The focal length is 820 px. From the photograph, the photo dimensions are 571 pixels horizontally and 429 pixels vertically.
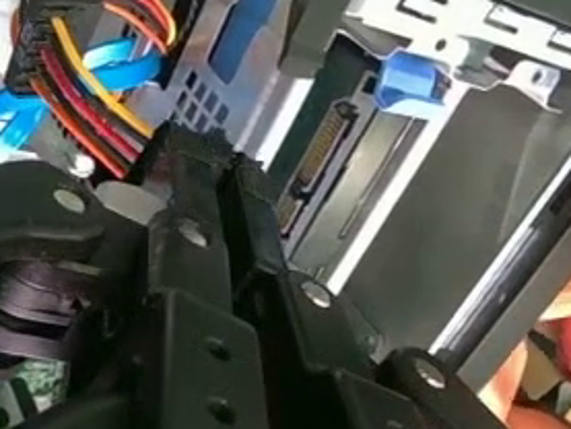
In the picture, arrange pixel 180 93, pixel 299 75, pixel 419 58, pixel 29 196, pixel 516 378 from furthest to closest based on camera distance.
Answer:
pixel 516 378 > pixel 180 93 > pixel 419 58 > pixel 299 75 > pixel 29 196

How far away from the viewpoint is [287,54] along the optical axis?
156 millimetres

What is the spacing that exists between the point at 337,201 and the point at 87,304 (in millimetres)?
113

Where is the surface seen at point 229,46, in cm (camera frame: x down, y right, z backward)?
(-4.5, -1.5, -21.9)

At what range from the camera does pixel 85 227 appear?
0.106 meters

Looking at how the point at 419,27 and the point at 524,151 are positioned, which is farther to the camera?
the point at 524,151

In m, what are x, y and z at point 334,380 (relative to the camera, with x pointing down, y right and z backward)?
(0.021, 0.006, -0.103)

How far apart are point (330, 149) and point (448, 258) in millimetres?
77

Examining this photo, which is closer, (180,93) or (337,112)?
(337,112)

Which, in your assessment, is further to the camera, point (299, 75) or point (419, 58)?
point (419, 58)

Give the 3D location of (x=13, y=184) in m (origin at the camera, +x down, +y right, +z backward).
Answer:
(-0.004, -0.036, -0.104)

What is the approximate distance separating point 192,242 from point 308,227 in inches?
3.96

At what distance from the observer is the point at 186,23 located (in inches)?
9.25

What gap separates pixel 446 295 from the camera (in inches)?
10.12

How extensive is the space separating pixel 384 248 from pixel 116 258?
0.196m

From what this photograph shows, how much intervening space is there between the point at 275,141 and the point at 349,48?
0.027 m

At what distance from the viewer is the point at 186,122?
0.230 m

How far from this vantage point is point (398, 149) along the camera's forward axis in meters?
0.216

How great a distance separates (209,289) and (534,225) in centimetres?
15.2

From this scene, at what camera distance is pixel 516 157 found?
0.251 meters

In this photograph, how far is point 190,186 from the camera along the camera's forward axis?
13.3cm

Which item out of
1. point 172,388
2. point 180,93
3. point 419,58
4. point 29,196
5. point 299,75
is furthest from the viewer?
point 180,93

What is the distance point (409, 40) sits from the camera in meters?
0.187
